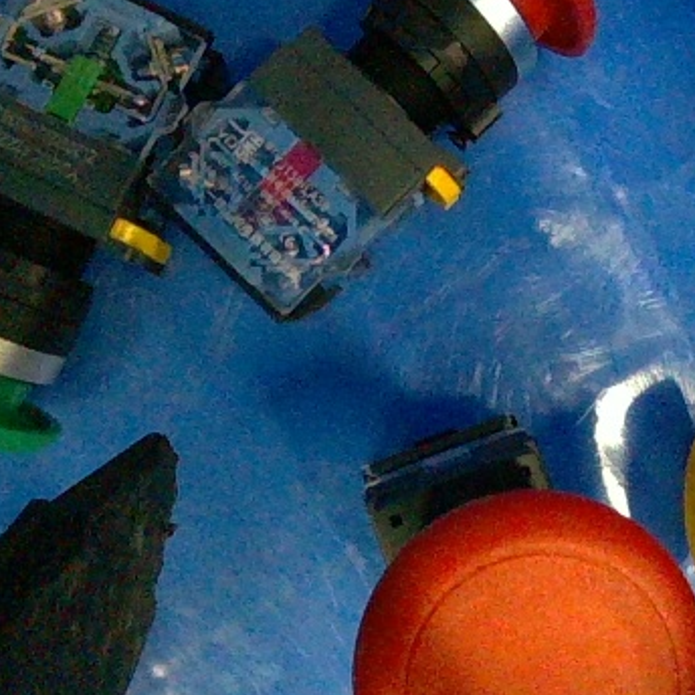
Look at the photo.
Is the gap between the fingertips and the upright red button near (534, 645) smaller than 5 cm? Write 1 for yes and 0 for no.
1

